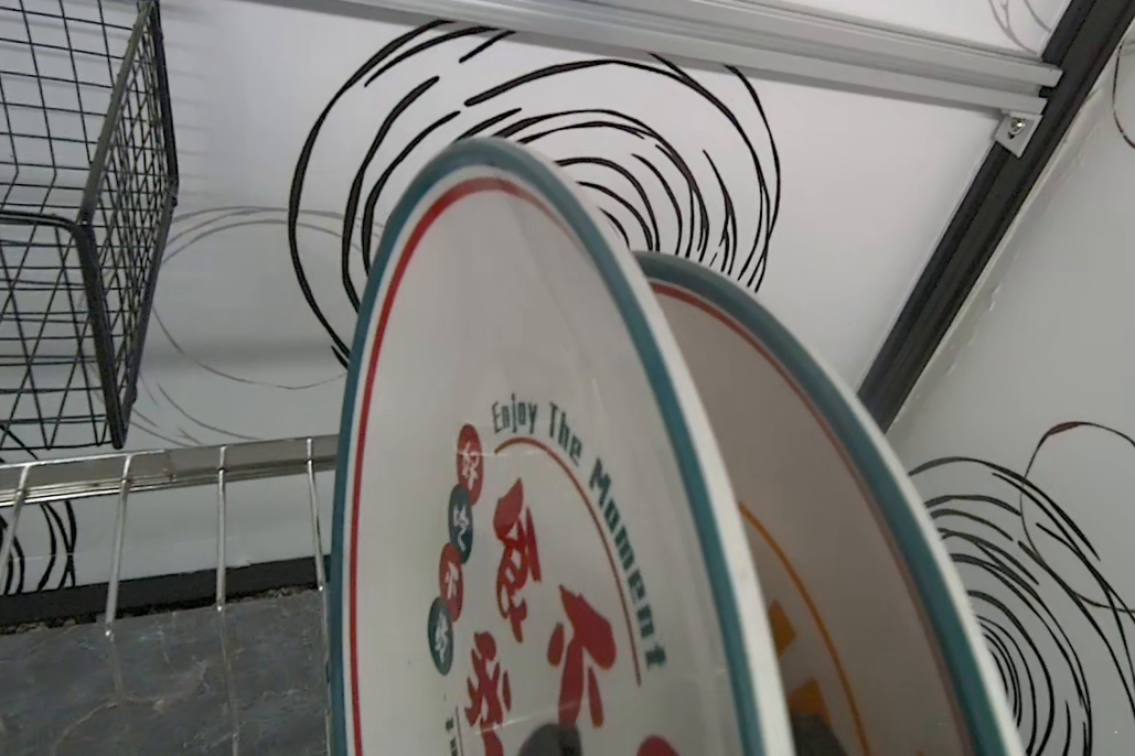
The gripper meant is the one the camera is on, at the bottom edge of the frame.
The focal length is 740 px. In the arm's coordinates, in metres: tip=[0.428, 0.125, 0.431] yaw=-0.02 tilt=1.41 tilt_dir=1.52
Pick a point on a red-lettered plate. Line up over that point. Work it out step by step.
Red-lettered plate: at (541, 584)
Going straight down, the gripper lands at: (666, 750)
Gap right in the image: about -0.019 m
Gap up in the image: about 0.040 m
Image right, in the arm's axes = (cos(yaw), sin(yaw)) = (cos(-0.02), sin(-0.02)) = (1.000, -0.020)
Image up, in the arm's axes = (-sin(yaw), cos(yaw)) = (0.020, 1.000)
Move = gap right * image right + gap up * image up = -0.019 * (1.000, -0.020) + 0.040 * (0.020, 1.000) = (-0.018, 0.040) m
New position = tip + move = (0.428, 0.125) + (-0.018, 0.040) = (0.410, 0.165) m
Length of the move = sqrt((-0.018)^2 + 0.040^2) = 0.044 m
Already lined up (within 0.02 m)? 0.044 >= 0.02, so no
